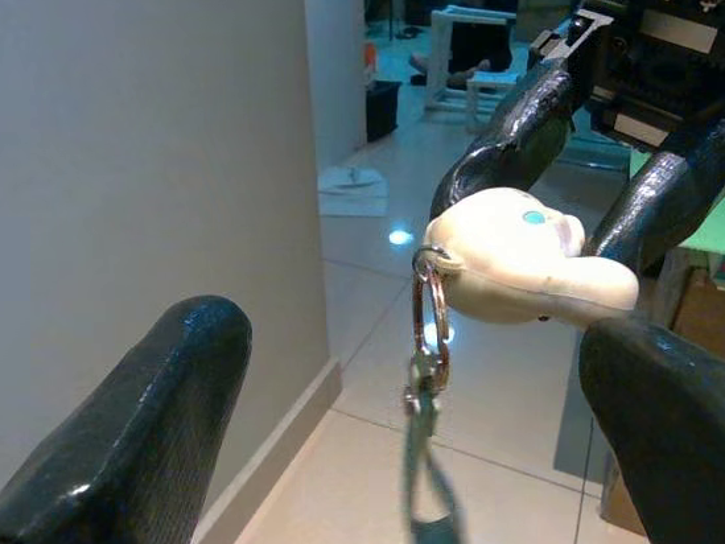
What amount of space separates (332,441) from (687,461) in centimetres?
103.5

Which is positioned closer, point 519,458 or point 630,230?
point 630,230

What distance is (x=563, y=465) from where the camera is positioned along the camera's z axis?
3.234 ft

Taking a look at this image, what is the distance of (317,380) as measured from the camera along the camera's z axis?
1056 mm

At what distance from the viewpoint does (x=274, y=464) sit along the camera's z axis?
96.1 cm

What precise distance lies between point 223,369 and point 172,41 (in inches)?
22.35

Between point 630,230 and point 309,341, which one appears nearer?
point 630,230

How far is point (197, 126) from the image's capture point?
24.61 inches

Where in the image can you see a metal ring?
(431, 312)

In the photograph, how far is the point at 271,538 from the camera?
909mm

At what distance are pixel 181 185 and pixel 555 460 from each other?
0.816 m

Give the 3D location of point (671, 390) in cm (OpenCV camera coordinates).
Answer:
(4.5, 1.7, 7.6)

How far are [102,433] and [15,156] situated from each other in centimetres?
47.4

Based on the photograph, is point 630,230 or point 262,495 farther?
point 262,495

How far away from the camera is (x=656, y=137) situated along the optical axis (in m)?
0.162

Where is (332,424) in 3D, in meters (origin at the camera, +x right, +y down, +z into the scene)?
(-0.061, 0.311, 1.091)

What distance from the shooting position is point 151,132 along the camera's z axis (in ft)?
1.854

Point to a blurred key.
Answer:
[433, 493]

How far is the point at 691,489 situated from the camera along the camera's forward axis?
7.1 centimetres
